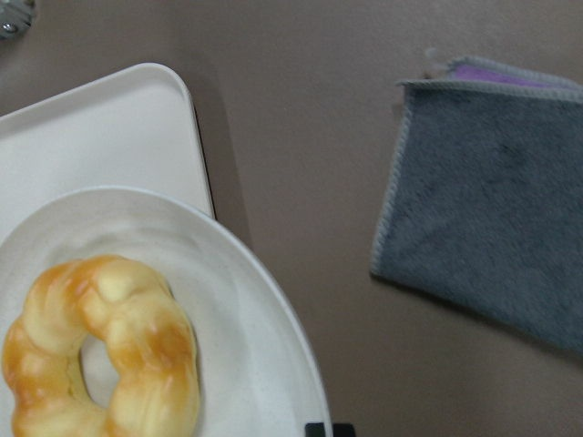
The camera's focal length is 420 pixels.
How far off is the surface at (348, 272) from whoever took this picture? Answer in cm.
24.6
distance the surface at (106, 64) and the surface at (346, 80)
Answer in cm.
17.8
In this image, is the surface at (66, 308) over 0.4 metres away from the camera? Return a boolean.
False
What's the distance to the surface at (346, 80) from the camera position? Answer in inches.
10.1
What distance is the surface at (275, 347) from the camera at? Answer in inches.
6.9
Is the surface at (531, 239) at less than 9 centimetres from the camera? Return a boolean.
False
